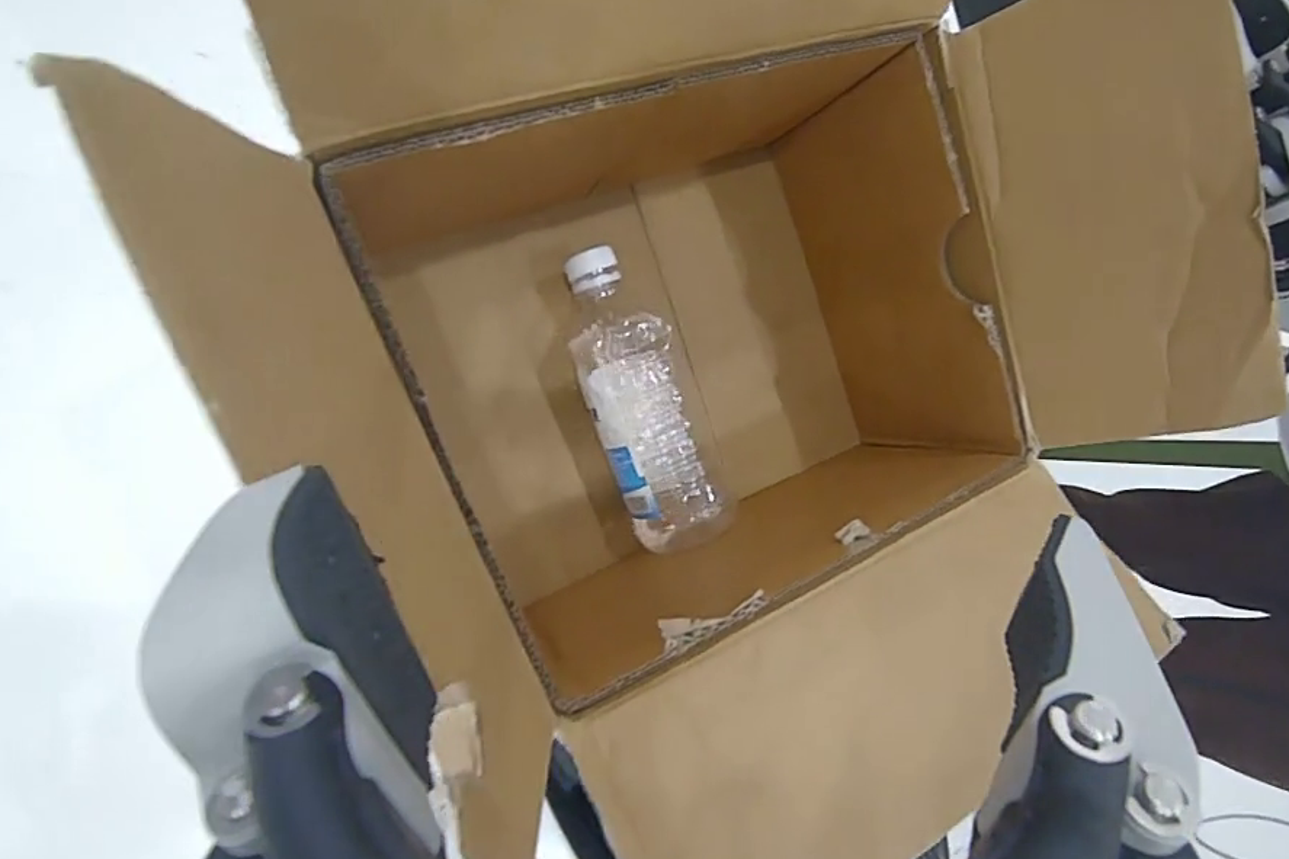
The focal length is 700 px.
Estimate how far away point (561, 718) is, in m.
0.291
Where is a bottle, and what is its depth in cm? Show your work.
Pixel: (624, 352)
Opposite edges: (591, 249), (689, 544)
Apparent span = sqrt((689 - 591)^2 + (544 - 249)^2) = 311 px
Actual span: about 18.3 cm
Depth = focal length * actual span / apparent span = 700 * 18.3 / 311 = 41.2 cm
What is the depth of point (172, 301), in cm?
13.2
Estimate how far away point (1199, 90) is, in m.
0.291
